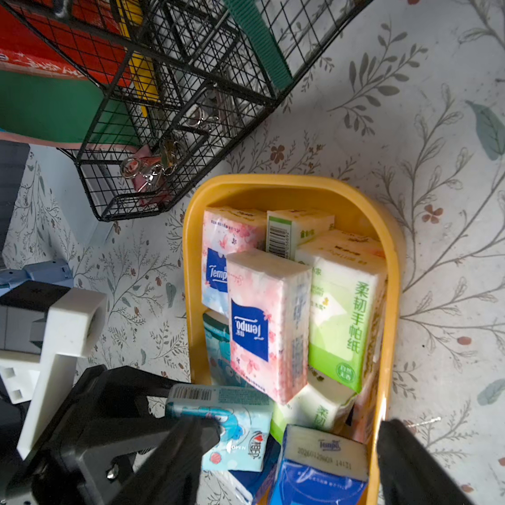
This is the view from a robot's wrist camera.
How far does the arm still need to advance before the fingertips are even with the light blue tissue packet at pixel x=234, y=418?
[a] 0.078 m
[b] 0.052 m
a
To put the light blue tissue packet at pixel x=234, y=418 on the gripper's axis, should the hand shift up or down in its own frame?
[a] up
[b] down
b
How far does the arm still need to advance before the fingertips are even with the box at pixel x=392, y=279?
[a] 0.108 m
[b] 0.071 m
b
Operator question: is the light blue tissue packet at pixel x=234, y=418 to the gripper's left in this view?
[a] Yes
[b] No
a
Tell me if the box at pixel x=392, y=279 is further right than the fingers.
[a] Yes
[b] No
a
